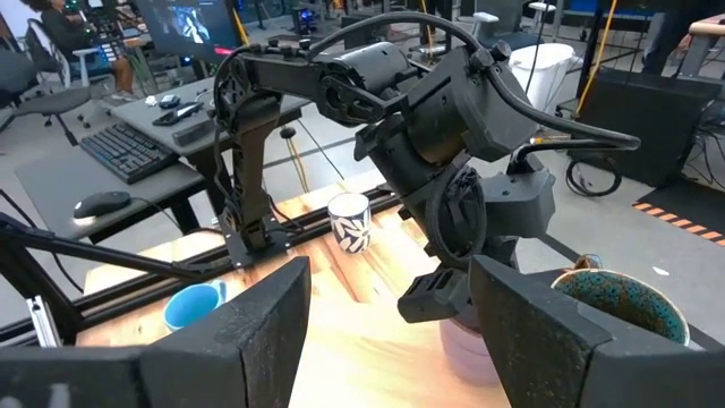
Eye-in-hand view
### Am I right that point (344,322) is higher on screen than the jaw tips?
No.

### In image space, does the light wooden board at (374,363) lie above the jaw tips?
No.

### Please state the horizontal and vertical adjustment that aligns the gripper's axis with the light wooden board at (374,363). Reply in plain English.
To line the gripper up with the light wooden board at (374,363) in its own frame, it should move 0.01 metres to the right and 0.26 metres down.

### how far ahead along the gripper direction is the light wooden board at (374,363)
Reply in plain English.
Along the tool axis, the light wooden board at (374,363) sits beyond the tool tip by 0.23 metres.

